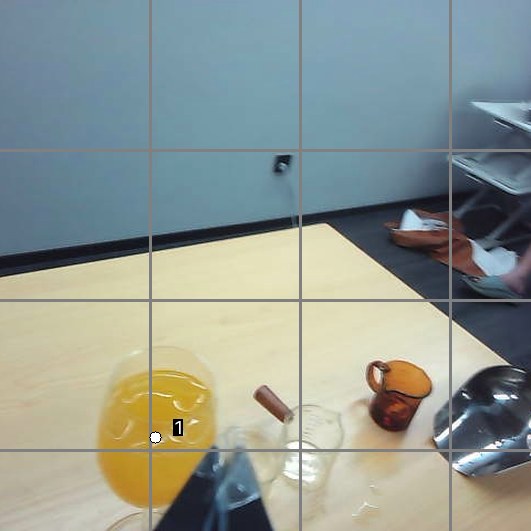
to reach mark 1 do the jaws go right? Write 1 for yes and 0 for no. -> 0
